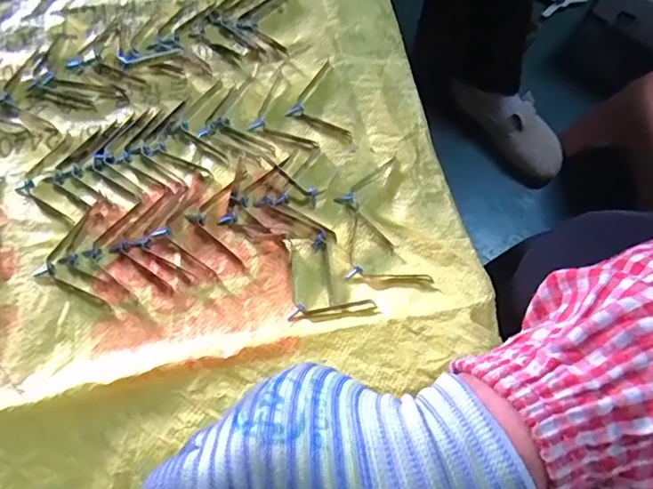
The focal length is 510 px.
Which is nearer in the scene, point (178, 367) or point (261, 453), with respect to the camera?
point (261, 453)

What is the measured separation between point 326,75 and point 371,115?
0.174 feet

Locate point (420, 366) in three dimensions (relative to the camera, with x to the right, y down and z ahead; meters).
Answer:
(0.058, 0.076, 0.315)

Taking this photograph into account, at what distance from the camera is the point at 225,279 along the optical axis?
35.9 centimetres

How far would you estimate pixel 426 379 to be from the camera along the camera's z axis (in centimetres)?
31.3

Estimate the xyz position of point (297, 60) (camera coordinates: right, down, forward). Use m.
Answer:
(-0.024, -0.155, 0.428)

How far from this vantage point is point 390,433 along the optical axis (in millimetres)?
189

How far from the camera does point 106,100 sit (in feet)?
1.354

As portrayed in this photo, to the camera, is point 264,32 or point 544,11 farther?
point 544,11

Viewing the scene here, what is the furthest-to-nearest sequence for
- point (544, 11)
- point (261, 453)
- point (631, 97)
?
1. point (544, 11)
2. point (631, 97)
3. point (261, 453)

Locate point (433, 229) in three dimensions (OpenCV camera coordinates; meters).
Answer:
(0.078, -0.011, 0.368)

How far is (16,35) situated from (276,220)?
0.279m

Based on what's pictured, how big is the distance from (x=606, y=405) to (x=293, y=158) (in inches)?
10.93

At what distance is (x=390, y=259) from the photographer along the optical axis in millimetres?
364

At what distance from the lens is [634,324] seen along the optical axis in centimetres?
20.0

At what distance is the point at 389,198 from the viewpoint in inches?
15.08

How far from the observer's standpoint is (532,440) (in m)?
0.184

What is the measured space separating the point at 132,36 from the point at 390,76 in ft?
0.737

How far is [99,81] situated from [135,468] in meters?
0.299

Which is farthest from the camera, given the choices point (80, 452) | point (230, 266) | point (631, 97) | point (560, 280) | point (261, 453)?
point (631, 97)

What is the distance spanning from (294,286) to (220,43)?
233mm

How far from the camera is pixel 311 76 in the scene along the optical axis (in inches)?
16.64

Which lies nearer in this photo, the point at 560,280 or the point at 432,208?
the point at 560,280
